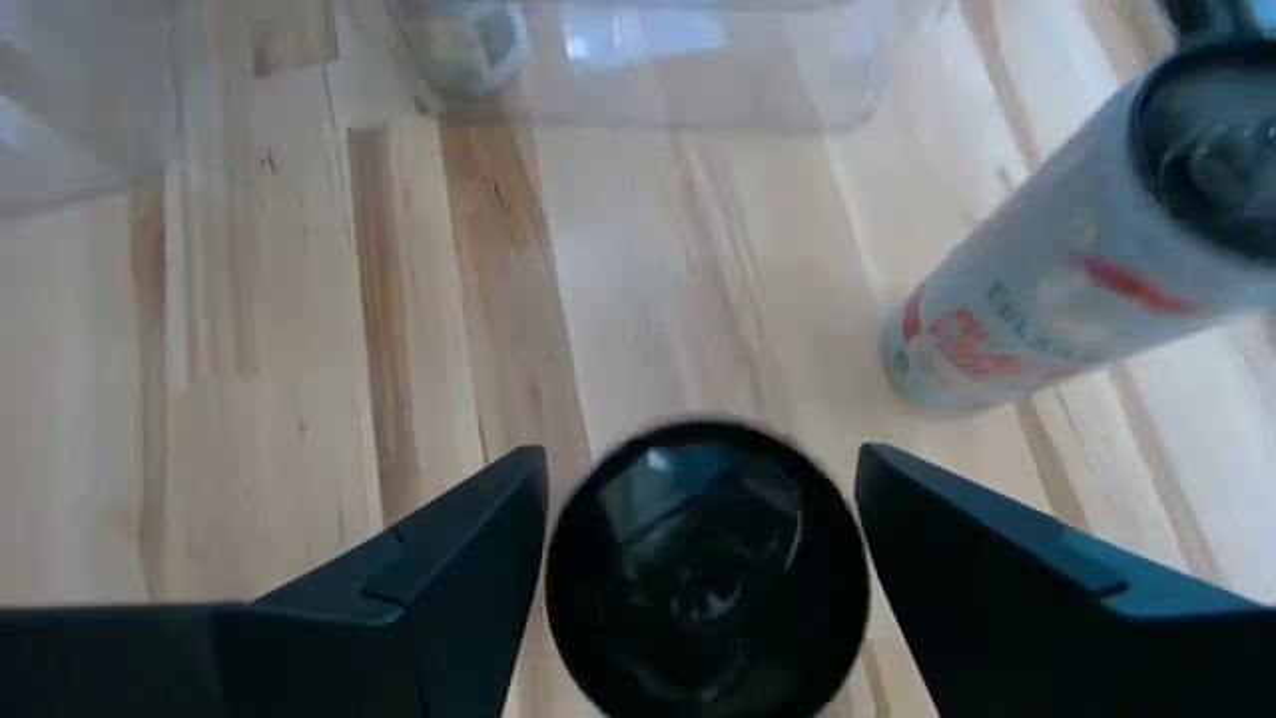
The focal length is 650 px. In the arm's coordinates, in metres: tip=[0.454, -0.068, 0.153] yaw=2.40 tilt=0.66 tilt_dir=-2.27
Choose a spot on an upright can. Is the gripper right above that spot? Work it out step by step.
Upright can: pixel (710, 565)
Going straight down, the gripper lands at: (710, 472)
Gap right in the picture ≈ -0.001 m
Gap up in the picture ≈ -0.016 m
Picture right, in the arm's axes = (cos(yaw), sin(yaw)) = (cos(2.40), sin(2.40)) = (-0.737, 0.675)
Picture up, in the arm's axes = (-sin(yaw), cos(yaw)) = (-0.675, -0.737)
Move = gap right · picture right + gap up · picture up = -0.001 · (-0.737, 0.675) + (-0.016) · (-0.675, -0.737) = (0.012, 0.011) m
Goal = tip + move = (0.454, -0.068) + (0.012, 0.011) = (0.466, -0.057) m
Length of the move = √(0.012² + 0.011²) = 0.016 m
Lined up (within 0.02 m)? 0.016 < 0.02, so yes
